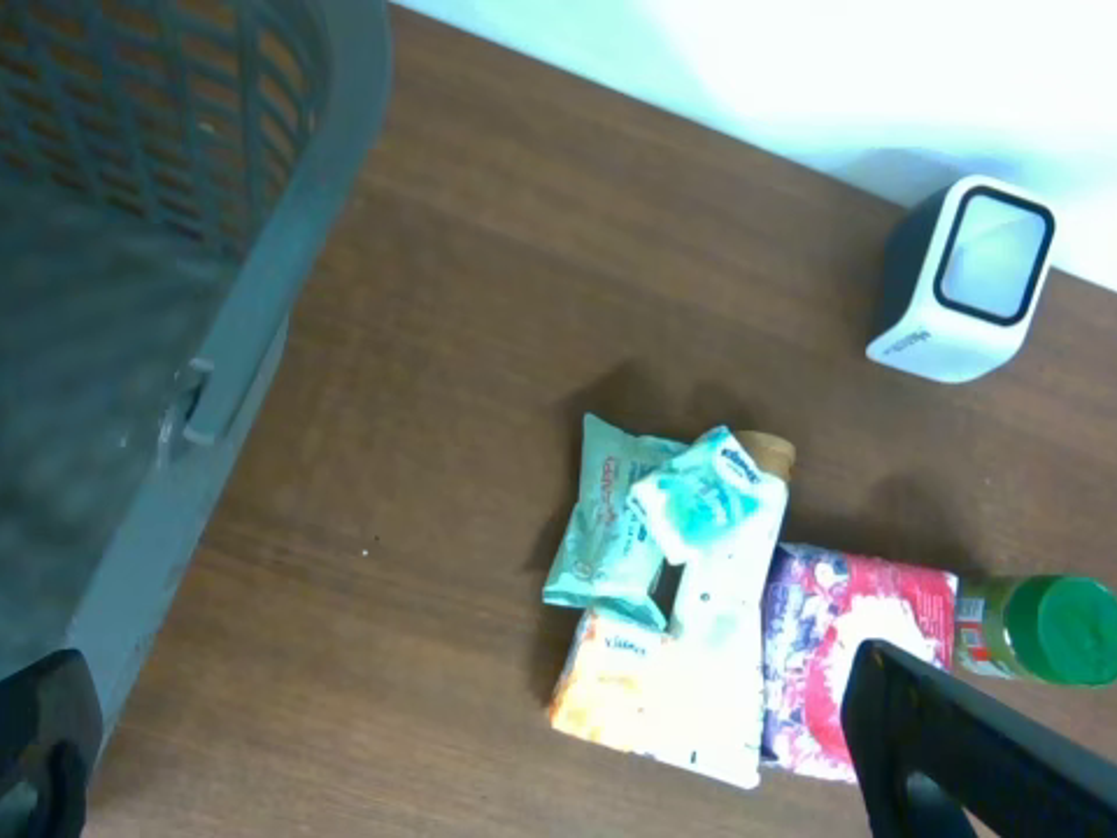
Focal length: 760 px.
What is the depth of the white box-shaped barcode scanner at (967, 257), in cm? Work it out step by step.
Actual size ≈ 14.3 cm
Edges: (931, 379), (990, 180)
Apparent size = √((990 − 931)² + (379 − 180)²) = 208 px
Depth = focal length × actual size ÷ apparent size = 760 × 14.3 ÷ 208 = 52.2 cm
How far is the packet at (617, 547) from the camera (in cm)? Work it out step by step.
Actual size ≈ 11.6 cm
Edges: (603, 611), (642, 437)
Apparent size = √((642 − 603)² + (611 − 437)²) = 178 px
Depth = focal length × actual size ÷ apparent size = 760 × 11.6 ÷ 178 = 49.5 cm
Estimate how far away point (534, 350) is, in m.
0.522
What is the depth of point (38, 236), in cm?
44.8
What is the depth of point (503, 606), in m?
0.480
